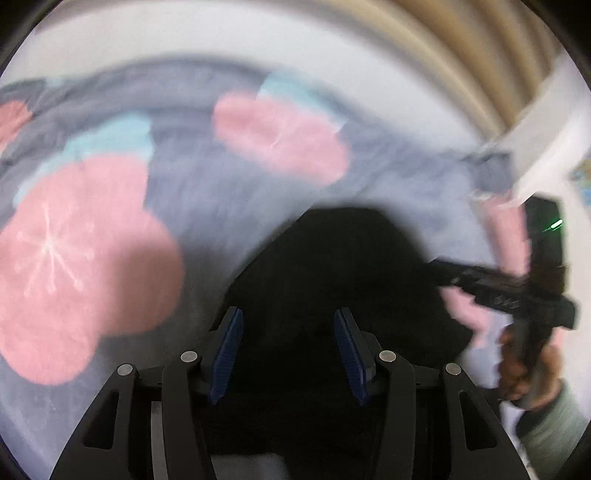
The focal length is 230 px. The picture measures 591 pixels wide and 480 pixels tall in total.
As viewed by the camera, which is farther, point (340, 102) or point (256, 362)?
point (340, 102)

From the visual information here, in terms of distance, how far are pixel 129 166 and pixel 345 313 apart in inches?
9.21

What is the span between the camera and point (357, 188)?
0.312 metres

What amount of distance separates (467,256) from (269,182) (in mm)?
417

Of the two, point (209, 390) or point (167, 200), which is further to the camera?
point (167, 200)

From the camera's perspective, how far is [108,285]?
0.426 ft

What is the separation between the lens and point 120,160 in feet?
0.575

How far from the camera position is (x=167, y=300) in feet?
0.492

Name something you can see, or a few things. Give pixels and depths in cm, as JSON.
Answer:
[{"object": "black garment", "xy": [332, 266], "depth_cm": 21.3}]

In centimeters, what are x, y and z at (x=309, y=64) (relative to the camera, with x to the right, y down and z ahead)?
(3.8, -36.9, 33.6)

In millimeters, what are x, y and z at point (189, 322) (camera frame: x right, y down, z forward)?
(-74, 52, 150)

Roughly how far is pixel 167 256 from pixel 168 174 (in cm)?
8.9

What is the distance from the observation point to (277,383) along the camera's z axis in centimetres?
14.6

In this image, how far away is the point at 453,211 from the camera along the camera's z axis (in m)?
0.424

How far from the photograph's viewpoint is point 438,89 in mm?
382

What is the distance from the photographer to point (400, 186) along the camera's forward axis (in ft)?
1.179

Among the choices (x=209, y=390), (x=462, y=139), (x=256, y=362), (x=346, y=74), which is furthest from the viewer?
(x=462, y=139)

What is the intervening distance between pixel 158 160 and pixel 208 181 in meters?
0.063
